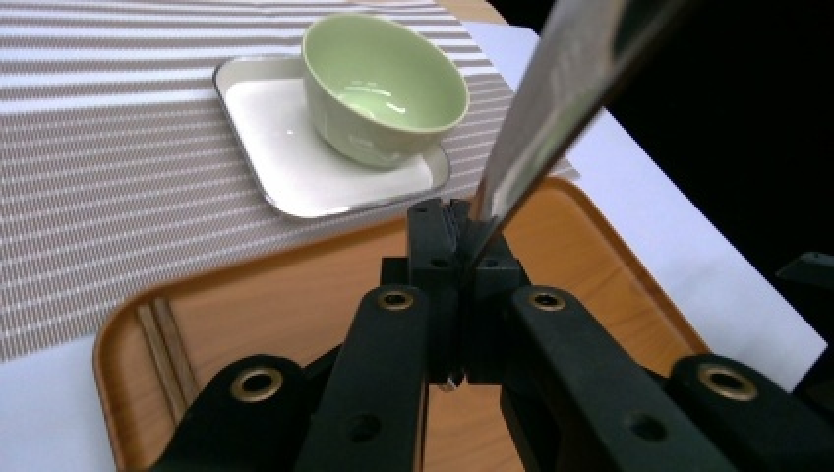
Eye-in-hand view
Find the depth of the small white square plate located at (317, 185). ~29.9cm
How much is the width of the pale green bowl located at (386, 91)? ~11.7cm
distance camera the pale green bowl located at (386, 91) ~35.4cm
